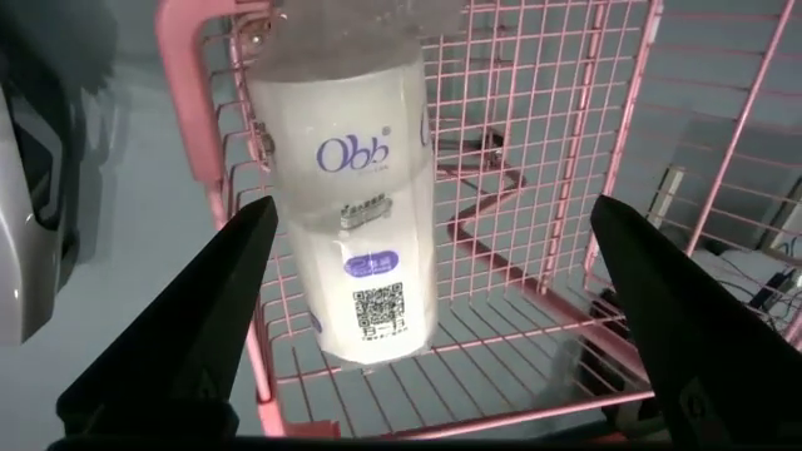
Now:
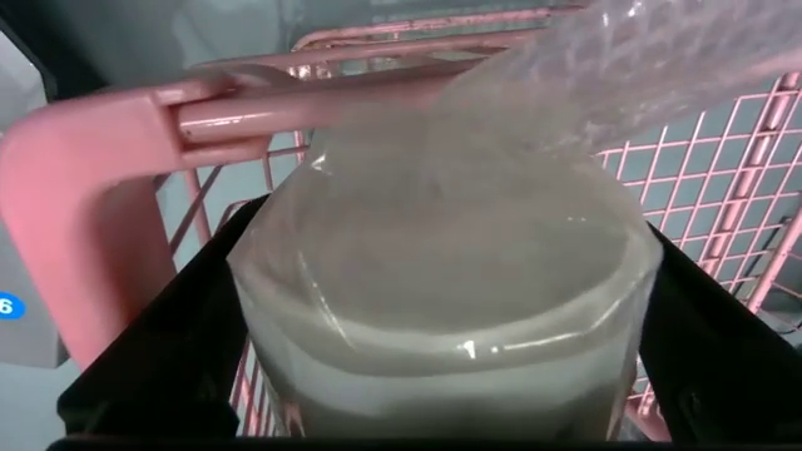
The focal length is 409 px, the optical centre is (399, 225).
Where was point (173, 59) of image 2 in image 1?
[114, 39]
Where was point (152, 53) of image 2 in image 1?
[92, 34]
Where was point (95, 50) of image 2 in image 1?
[32, 32]
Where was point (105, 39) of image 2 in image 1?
[42, 20]
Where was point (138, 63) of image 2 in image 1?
[78, 44]
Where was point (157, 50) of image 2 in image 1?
[97, 31]
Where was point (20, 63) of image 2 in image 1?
out of view
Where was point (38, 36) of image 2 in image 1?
out of view
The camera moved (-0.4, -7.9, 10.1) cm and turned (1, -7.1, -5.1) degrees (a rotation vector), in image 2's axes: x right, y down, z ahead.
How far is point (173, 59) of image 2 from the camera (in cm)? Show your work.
Match in image 1: (114, 39)
Lens distortion: small
With the camera's turn undone = (114, 39) rotated by (-1, 7.1, 5.1) degrees = (201, 40)
Shift in x = 201 − 173 = 28 px
Pixels from centre = 201 − 399 = -198 px
Depth = (focal length × move right − pixels from centre × move ahead) / shift = (409 × (-0.4) − (-198) × 10.1) / 28 = (-163.6 − (-1999.8)) / 28 = 1836.2 / 28 = 65.6 cm
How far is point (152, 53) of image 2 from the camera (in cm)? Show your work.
Match in image 1: (92, 34)
Lens distortion: small
With the camera's turn undone = (92, 34) rotated by (-1, 7.1, 5.1) degrees = (183, 35)
Shift in x = 183 − 152 = 31 px
Pixels from centre = 183 − 399 = -216 px
Depth = (focal length × move right − pixels from centre × move ahead) / shift = (409 × (-0.4) − (-216) × 10.1) / 31 = (-163.6 − (-2181.6)) / 31 = 2018 / 31 = 65.1 cm
